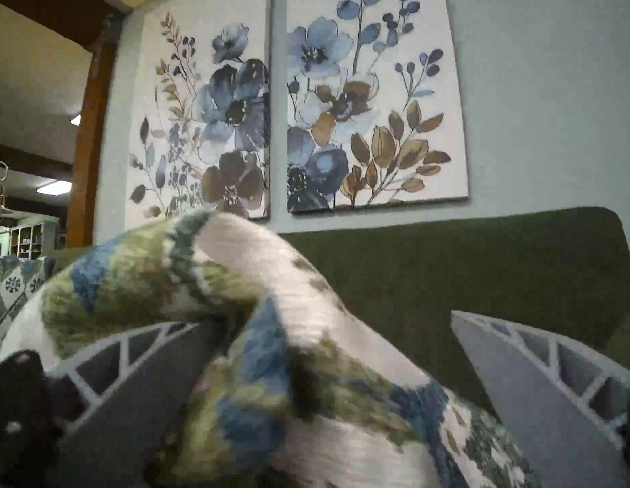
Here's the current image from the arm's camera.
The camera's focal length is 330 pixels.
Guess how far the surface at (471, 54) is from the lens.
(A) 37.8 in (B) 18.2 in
(A) 37.8 in

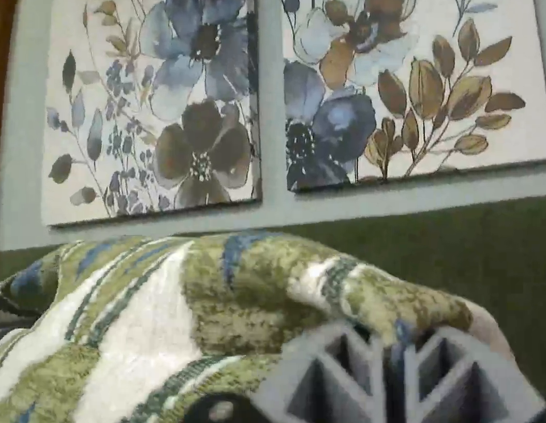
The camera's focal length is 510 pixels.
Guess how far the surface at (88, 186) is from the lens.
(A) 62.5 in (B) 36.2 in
(A) 62.5 in

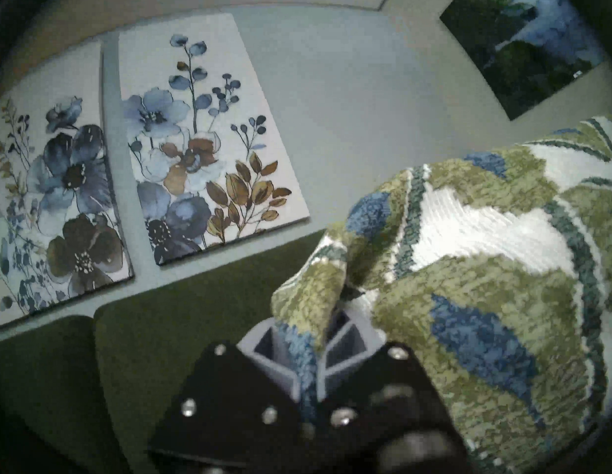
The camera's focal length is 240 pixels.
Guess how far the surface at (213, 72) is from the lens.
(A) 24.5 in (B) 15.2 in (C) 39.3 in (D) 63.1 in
(C) 39.3 in

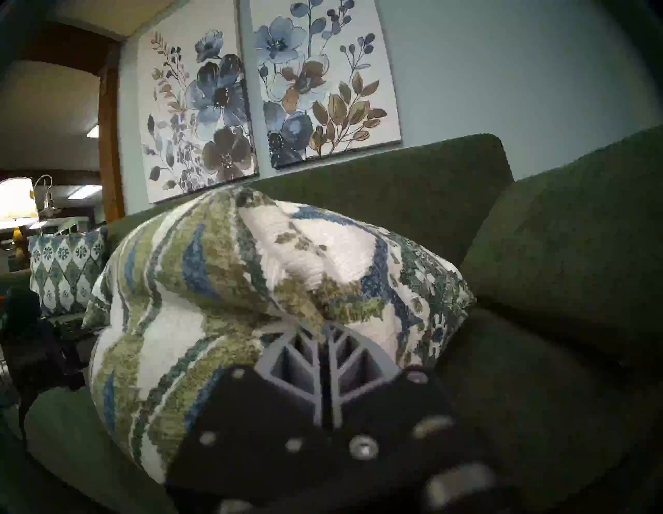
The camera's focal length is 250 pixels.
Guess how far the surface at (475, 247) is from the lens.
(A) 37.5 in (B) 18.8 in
(B) 18.8 in

